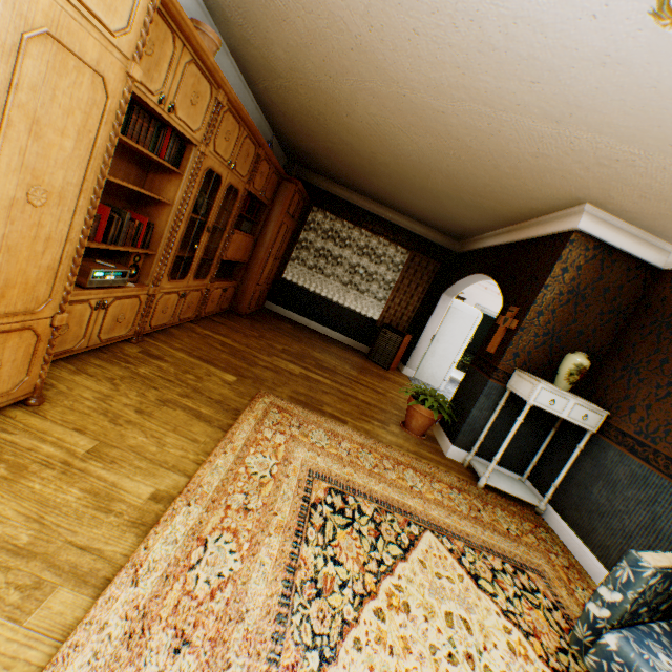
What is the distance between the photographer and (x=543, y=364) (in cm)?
397

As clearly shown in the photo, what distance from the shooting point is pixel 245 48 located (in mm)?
3559

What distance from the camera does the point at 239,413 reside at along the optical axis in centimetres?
303

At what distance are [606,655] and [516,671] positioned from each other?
51 centimetres

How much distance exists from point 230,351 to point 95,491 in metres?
2.72

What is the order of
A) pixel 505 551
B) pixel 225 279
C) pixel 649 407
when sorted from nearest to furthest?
1. pixel 505 551
2. pixel 649 407
3. pixel 225 279

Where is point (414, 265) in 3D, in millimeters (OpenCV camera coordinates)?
(1785, -1617, 7668)

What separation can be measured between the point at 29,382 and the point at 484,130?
3966mm

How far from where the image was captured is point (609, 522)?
3.06m

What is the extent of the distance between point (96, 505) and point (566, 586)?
3372 millimetres

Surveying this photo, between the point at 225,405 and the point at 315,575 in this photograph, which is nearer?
the point at 315,575

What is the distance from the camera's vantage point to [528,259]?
438cm

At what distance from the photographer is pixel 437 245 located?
25.2 ft

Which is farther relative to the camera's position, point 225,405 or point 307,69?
point 307,69

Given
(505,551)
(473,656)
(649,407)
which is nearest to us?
(473,656)

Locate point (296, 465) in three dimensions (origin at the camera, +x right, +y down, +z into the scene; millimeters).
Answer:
(-303, 1000, 2590)

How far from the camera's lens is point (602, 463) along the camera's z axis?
3.37 metres

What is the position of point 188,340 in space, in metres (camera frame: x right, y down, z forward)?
(-1.79, 0.06, 4.09)

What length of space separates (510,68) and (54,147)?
272 cm

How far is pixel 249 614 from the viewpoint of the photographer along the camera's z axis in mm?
1452

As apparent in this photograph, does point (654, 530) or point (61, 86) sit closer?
point (61, 86)

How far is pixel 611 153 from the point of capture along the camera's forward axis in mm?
2605

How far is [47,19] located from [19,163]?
0.55 meters
